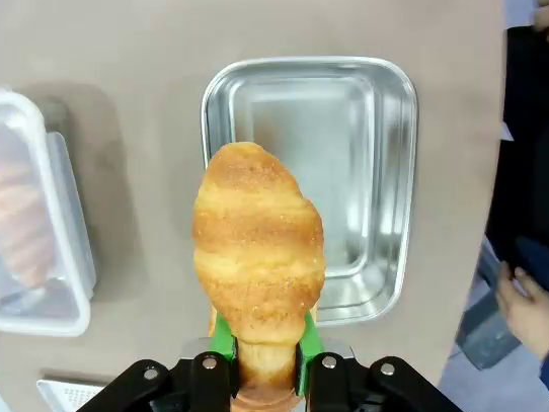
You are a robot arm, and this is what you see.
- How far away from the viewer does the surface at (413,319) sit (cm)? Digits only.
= 33.6
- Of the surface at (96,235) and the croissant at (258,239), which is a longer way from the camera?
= surface at (96,235)
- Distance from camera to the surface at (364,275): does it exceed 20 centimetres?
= yes
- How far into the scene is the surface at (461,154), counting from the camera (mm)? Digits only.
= 275
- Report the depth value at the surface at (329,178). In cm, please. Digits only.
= 28.0
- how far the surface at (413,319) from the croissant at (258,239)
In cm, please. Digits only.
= 28.5
